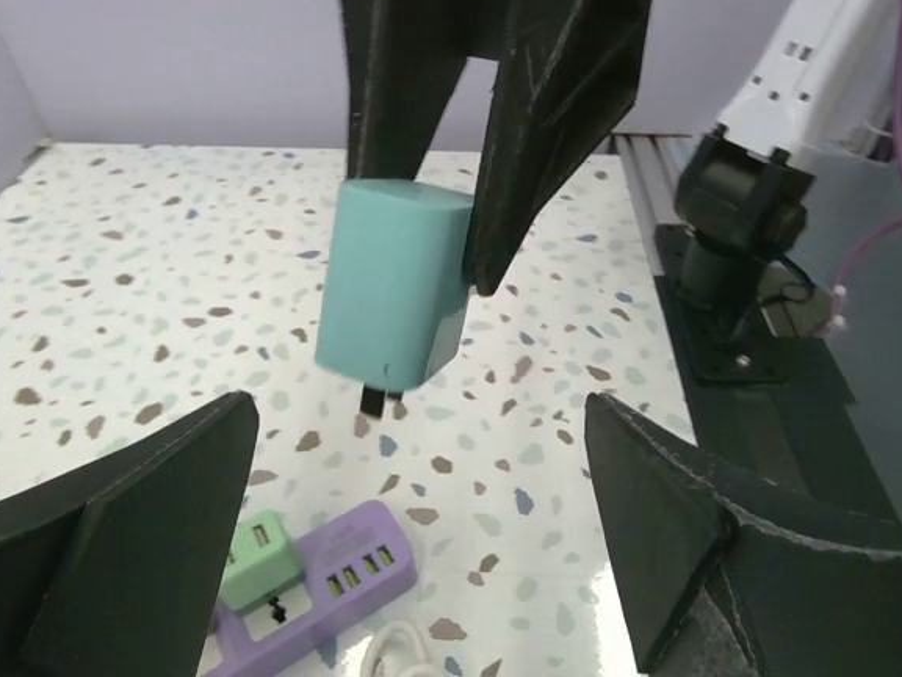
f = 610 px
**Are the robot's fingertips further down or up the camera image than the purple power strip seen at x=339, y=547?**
Up.

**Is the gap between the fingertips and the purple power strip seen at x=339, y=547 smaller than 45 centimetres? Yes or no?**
Yes.

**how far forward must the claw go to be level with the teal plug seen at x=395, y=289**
0.8 centimetres.

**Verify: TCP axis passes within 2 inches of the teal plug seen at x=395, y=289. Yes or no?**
Yes.

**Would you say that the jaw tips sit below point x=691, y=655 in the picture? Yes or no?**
No.

